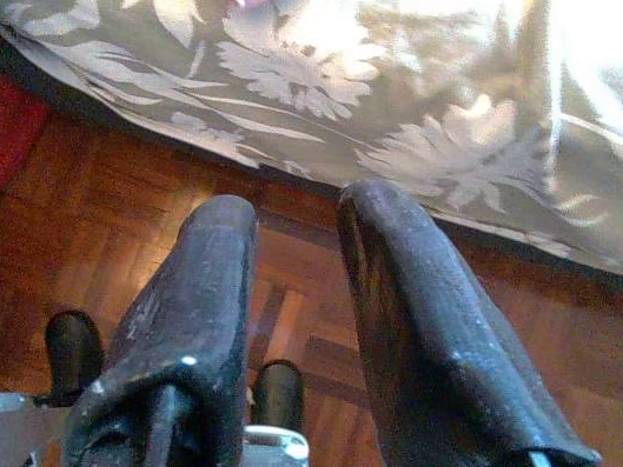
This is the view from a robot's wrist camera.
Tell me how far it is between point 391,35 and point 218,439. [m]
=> 0.293 meters
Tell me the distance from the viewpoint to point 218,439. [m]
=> 0.061 meters
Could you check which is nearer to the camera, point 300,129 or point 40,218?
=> Point 300,129
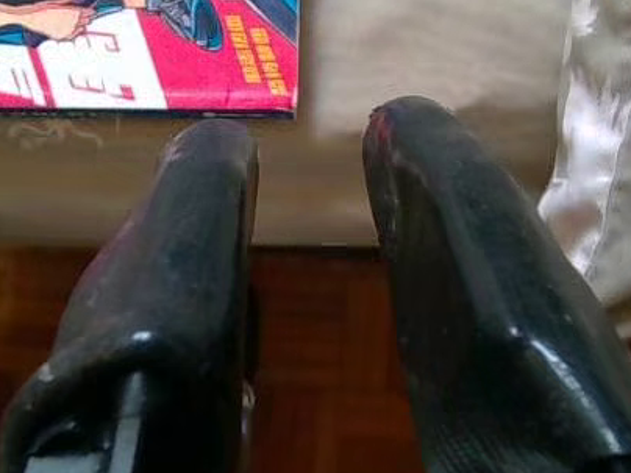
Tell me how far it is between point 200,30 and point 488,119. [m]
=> 0.125 meters
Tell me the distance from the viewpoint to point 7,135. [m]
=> 0.255 meters
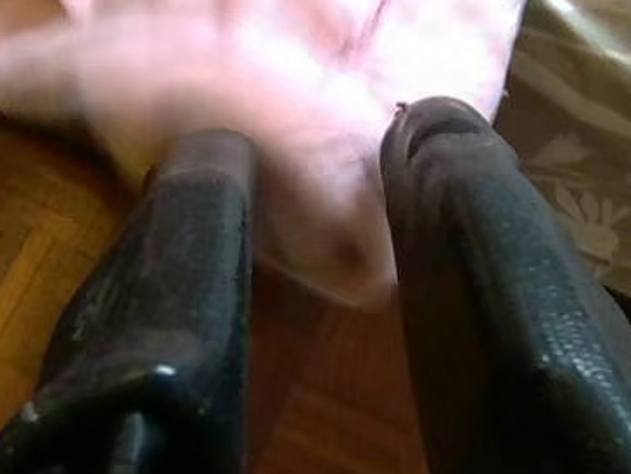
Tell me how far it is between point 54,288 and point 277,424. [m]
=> 0.267 meters
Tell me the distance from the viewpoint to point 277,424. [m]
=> 0.716 meters
